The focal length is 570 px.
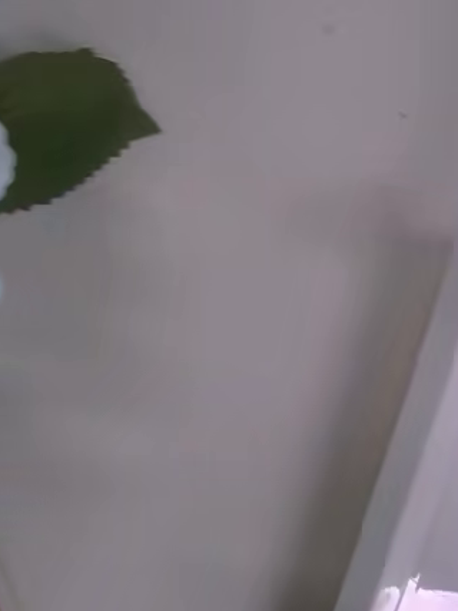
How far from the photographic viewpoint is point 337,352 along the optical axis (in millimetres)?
229

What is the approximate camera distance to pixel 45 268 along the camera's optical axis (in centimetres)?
21.6

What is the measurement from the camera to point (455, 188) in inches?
8.68

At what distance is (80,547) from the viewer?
0.773 ft

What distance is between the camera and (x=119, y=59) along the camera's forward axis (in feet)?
0.675

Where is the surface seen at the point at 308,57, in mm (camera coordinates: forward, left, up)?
(210, -29, 88)

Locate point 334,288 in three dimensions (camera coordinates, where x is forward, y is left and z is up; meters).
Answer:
(0.224, -0.042, 0.007)

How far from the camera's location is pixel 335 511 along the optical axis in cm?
24.1

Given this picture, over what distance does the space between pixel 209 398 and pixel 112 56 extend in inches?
5.15

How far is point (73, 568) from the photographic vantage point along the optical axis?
237 mm

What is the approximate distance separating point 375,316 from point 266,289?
0.150 ft

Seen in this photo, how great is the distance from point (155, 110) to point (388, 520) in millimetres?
192

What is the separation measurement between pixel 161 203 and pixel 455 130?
0.375ft

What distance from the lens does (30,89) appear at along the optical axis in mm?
203

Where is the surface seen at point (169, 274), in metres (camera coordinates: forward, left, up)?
(0.219, 0.023, 0.012)

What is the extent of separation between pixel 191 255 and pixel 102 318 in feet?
0.139

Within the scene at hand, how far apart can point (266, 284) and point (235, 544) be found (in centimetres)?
11.6

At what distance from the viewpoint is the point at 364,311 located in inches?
8.92
